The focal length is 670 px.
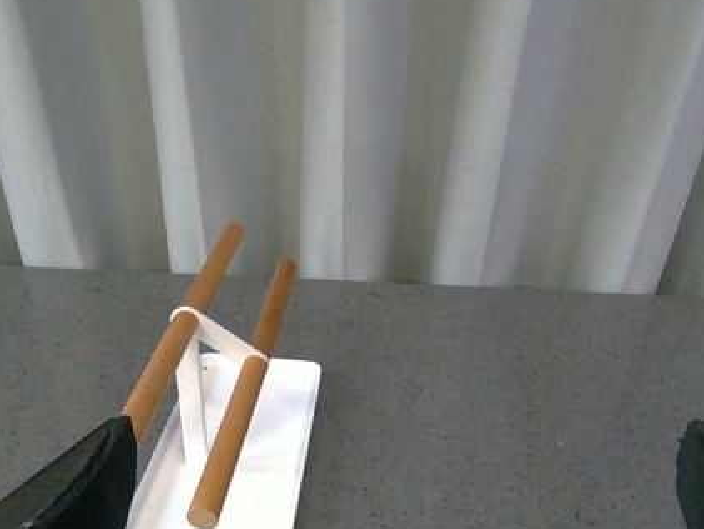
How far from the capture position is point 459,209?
66.1 centimetres

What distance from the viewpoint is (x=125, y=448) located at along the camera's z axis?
9.5 centimetres

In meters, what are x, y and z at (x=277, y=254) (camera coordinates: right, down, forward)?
(-0.080, -0.010, 0.721)

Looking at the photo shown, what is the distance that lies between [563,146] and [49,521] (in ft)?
2.111

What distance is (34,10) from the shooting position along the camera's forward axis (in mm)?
576

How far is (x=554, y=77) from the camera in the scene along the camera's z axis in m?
0.605

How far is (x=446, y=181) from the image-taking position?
0.655m

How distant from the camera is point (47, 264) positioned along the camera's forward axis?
708mm

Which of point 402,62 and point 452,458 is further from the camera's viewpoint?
point 402,62

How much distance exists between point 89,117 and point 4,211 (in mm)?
154

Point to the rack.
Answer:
(226, 513)

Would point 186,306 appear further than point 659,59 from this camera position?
No

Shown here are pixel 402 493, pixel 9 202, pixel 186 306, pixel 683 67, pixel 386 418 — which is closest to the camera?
pixel 186 306

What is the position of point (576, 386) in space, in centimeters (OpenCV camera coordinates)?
(19.1, 10.4, 56.4)

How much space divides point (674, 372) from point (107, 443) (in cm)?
59.9

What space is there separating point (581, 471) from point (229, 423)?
278 mm

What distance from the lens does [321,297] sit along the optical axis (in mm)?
678

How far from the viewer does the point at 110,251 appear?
0.726 m
